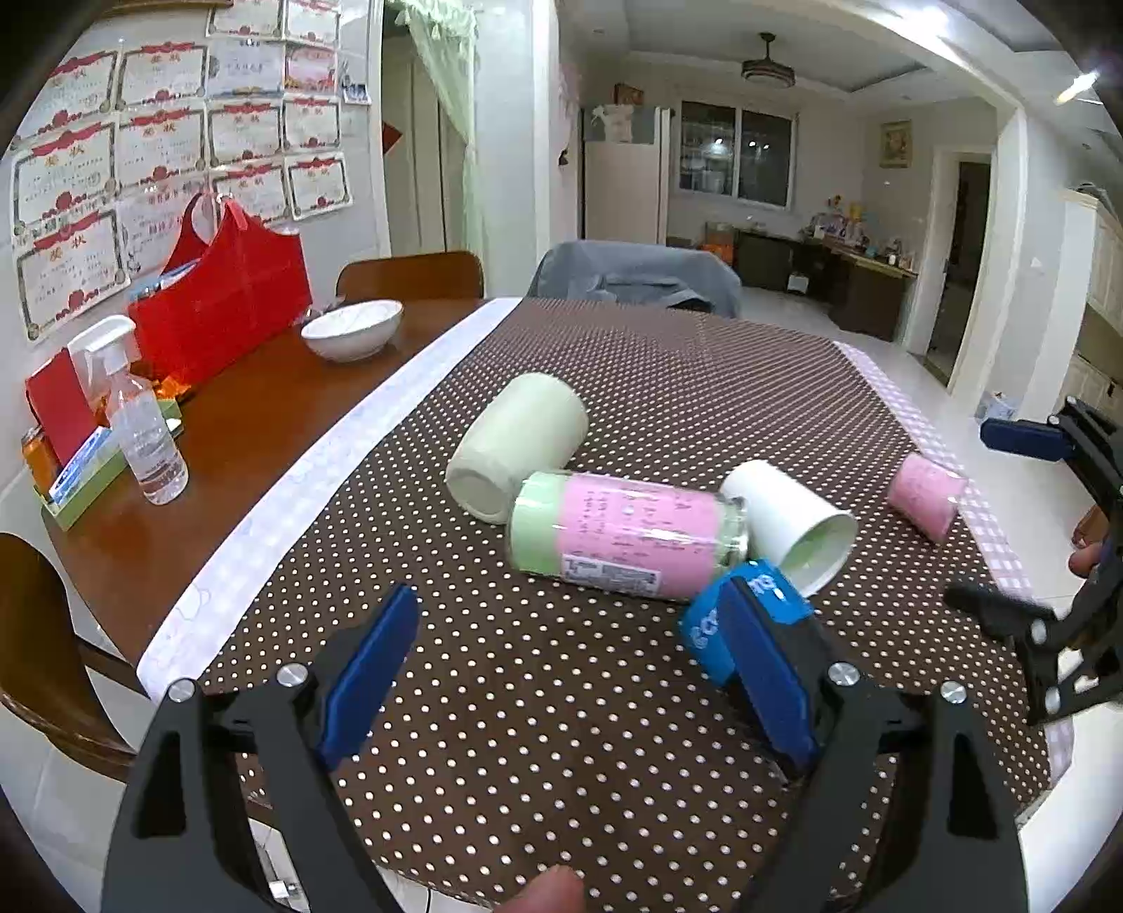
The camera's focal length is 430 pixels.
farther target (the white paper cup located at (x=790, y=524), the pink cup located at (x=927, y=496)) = the pink cup
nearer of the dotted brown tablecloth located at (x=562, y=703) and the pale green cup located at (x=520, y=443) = the dotted brown tablecloth
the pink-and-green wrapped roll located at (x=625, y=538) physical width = 6.5 cm
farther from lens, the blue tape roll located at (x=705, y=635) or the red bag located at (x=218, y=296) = the red bag
